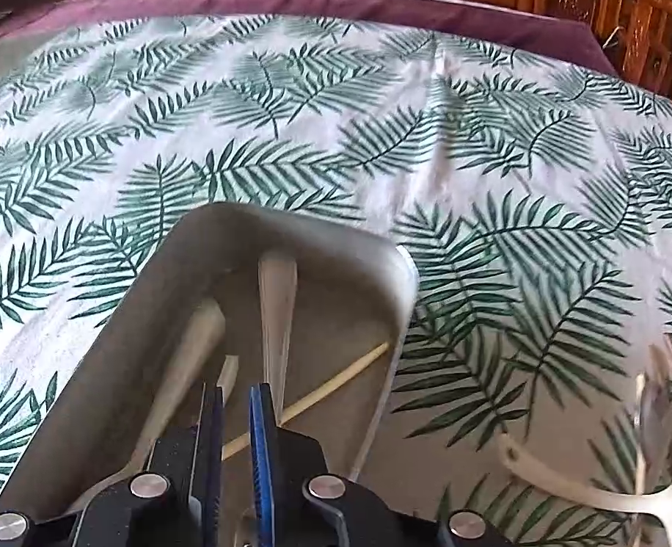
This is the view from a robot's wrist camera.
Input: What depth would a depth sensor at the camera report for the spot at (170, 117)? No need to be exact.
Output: The distance between the lens and the spot at (170, 117) is 15 inches.
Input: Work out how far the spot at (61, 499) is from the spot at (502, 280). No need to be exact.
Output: The estimated distance from the spot at (502, 280) to the spot at (61, 499) is 11 inches.
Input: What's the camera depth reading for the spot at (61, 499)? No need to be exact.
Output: The distance from the camera to the spot at (61, 499) is 6 inches.
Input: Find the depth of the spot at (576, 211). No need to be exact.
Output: Measured from the camera, the spot at (576, 211) is 12 inches away.
